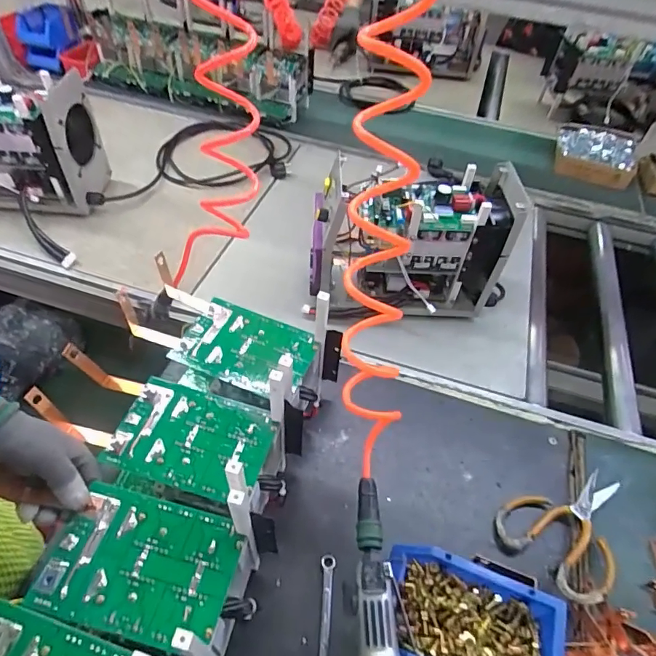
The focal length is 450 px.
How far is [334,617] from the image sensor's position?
503 millimetres

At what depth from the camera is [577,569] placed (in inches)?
21.16

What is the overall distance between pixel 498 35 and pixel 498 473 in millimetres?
1739

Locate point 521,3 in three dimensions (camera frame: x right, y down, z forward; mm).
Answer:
(358, -600, 844)

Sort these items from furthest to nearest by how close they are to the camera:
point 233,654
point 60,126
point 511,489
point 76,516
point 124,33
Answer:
1. point 124,33
2. point 60,126
3. point 511,489
4. point 233,654
5. point 76,516

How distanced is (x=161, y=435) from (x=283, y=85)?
1001 mm

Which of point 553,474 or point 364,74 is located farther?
point 364,74

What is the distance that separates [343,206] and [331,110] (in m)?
0.797

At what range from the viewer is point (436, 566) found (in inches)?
19.34

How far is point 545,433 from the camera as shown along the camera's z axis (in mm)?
673

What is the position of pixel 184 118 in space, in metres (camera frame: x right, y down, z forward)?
(-0.391, -0.570, 1.242)

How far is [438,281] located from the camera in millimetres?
792

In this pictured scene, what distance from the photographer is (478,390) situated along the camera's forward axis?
28.48 inches

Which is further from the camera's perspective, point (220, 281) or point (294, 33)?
point (294, 33)

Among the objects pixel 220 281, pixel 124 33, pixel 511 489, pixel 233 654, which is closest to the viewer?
pixel 233 654

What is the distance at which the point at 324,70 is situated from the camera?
1598 millimetres

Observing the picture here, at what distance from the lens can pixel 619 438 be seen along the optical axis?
0.667 m

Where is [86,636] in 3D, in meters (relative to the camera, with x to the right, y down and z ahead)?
(-0.199, 0.255, 0.374)

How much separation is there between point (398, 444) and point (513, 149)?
0.972 m

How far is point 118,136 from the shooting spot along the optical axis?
45.55 inches

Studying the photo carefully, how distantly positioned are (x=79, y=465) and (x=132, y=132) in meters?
1.000

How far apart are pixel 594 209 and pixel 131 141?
1.141 metres

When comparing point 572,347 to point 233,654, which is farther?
point 572,347
